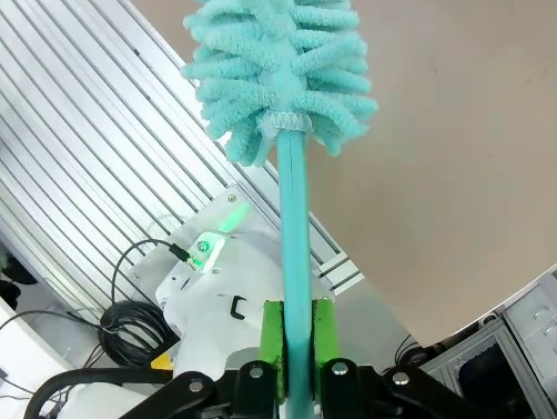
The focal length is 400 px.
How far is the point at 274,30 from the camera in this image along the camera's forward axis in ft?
0.393

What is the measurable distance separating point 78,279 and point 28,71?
0.355m

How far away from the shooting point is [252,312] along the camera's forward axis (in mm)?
429

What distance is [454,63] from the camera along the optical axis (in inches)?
13.15

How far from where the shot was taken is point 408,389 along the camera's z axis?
0.093 m

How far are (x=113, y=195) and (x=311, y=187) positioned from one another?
1.054 feet

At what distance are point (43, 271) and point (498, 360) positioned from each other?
143.3cm

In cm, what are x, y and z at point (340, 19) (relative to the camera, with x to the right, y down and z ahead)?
(2.1, -6.5, 12.6)

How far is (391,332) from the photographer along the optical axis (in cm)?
147.5

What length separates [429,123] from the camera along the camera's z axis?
1.177ft

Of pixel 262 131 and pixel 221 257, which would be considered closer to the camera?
pixel 262 131

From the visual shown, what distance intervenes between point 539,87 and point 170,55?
436 millimetres

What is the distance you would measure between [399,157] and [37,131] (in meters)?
0.509

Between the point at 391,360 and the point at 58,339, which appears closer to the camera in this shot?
the point at 58,339

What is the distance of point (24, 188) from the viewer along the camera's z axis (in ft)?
1.838

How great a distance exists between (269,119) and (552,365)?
55.91 inches

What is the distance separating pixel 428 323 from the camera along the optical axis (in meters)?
0.453

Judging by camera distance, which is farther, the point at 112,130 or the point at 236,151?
the point at 112,130

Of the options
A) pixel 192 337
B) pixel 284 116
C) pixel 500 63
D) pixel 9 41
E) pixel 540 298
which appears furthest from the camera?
pixel 540 298

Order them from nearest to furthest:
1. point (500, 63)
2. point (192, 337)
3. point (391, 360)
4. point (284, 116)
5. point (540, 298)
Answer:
point (284, 116), point (500, 63), point (192, 337), point (540, 298), point (391, 360)

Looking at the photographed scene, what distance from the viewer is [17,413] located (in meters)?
0.668

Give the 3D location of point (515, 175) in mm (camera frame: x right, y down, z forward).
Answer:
(252, -36, 372)

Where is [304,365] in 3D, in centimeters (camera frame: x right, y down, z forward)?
(0.9, 5.0, 12.3)
